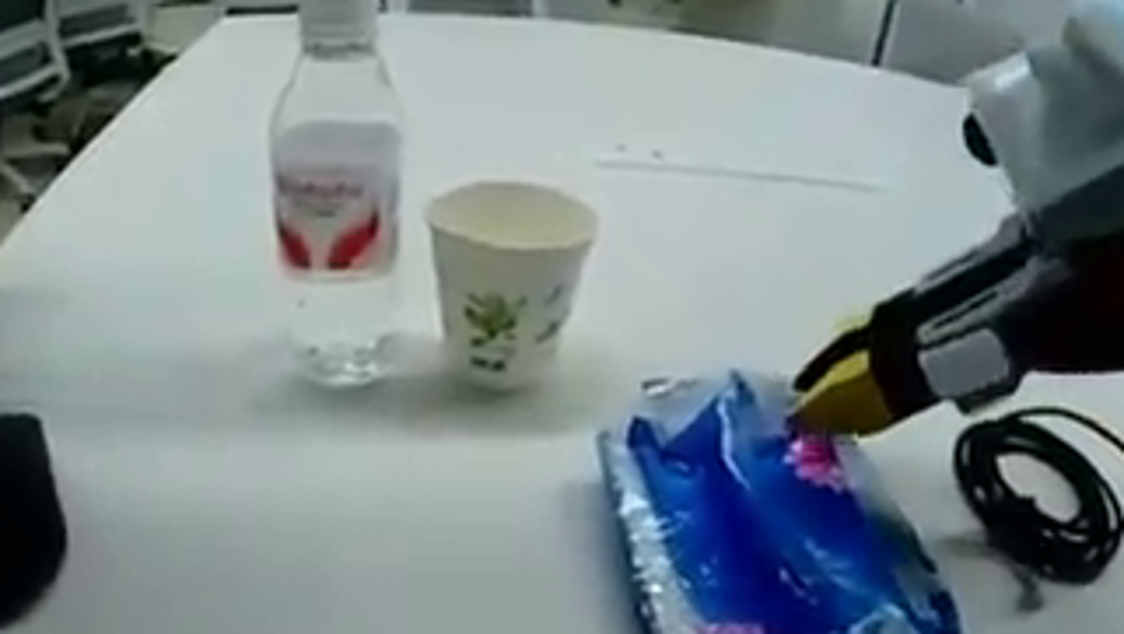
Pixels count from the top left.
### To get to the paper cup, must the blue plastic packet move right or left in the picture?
Left

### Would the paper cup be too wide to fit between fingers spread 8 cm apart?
Nope

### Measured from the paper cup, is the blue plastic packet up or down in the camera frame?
Down

